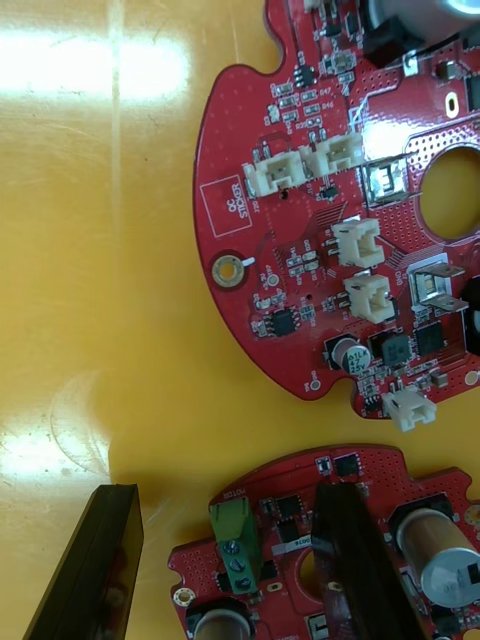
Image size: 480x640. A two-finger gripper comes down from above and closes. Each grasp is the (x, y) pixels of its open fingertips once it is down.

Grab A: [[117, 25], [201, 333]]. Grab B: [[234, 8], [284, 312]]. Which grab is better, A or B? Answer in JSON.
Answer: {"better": "B", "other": "misses"}

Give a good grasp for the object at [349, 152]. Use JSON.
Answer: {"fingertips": [[197, 188], [391, 152]]}

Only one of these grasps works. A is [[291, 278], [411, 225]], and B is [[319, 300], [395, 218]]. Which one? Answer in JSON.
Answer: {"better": "A", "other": "slips"}

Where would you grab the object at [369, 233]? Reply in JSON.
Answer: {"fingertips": [[306, 277], [406, 242]]}

